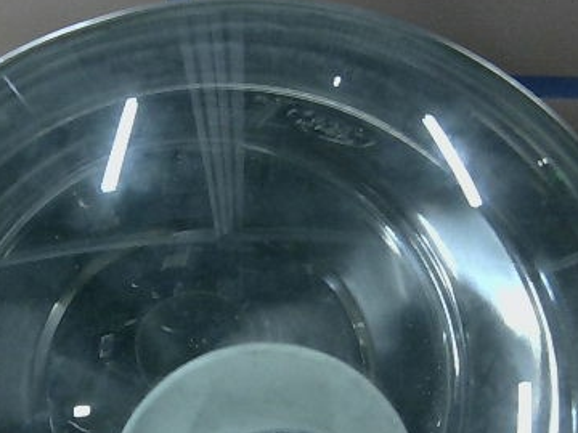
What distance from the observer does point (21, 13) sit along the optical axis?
311 millimetres

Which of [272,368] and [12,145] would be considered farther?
[12,145]

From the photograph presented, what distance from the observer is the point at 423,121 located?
210mm

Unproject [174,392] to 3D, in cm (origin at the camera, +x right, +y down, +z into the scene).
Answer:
(-2.5, 3.8, 15.8)

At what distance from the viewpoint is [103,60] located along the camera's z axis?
0.193 meters

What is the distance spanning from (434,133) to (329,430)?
9.6 cm

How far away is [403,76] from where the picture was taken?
204 mm

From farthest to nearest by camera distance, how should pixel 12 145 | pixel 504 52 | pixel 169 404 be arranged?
pixel 504 52, pixel 12 145, pixel 169 404

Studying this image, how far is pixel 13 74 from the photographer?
185mm

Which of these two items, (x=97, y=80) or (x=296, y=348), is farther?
(x=97, y=80)

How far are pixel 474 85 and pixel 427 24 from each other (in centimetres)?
15.1

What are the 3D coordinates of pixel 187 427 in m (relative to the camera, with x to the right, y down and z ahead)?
(-0.021, 0.044, 0.151)

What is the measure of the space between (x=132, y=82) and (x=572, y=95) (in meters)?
0.232

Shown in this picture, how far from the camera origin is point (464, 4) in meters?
0.346

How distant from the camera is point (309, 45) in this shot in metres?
0.202

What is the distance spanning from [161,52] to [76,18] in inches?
5.38

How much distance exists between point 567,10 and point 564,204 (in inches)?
7.09

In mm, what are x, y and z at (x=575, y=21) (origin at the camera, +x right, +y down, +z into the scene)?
(129, -88, 356)

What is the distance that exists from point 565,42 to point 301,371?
0.257 meters

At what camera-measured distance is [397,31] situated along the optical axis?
0.198 m

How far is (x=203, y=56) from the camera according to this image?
20.1 centimetres

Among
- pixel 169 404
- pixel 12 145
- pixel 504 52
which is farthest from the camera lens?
pixel 504 52
